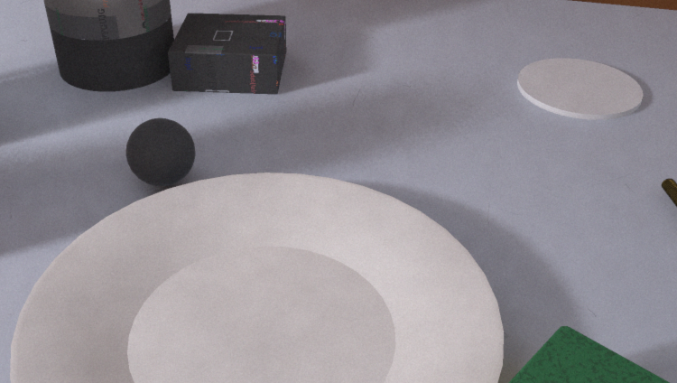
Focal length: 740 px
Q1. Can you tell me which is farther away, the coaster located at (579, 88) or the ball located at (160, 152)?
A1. The coaster is the more distant one.

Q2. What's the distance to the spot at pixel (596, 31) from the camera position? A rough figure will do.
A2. The depth is 64 cm.

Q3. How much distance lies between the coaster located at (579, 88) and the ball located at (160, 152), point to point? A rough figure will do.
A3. My estimate is 31 cm.

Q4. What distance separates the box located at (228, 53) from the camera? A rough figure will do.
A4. I'd say 52 cm.

